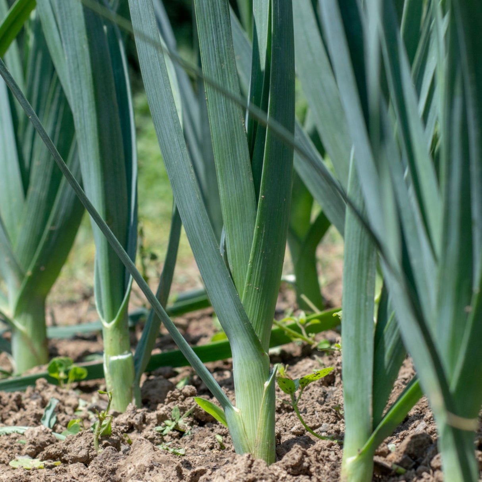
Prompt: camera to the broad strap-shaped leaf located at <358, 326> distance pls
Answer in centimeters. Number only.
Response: 51.8

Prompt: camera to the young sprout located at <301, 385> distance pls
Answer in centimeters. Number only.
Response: 61.4

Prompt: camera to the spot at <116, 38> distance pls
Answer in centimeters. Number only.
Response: 75.1

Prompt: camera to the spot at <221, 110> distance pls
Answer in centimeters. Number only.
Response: 56.6

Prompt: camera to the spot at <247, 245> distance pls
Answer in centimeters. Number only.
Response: 58.0

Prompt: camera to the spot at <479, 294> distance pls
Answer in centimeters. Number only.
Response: 44.8

